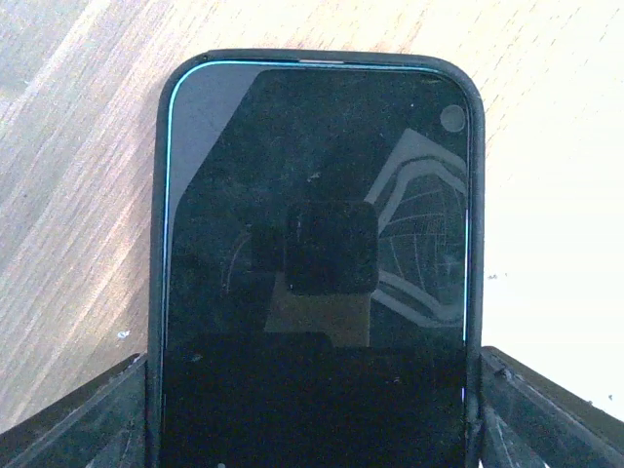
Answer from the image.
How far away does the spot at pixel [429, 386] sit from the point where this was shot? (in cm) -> approx. 9.0cm
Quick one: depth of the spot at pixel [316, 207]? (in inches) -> approx. 3.6in
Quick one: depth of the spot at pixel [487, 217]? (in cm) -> approx. 9.6cm
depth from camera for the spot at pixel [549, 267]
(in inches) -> approx. 3.8in
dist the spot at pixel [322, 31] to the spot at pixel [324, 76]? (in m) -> approx. 0.016m
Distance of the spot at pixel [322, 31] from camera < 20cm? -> yes
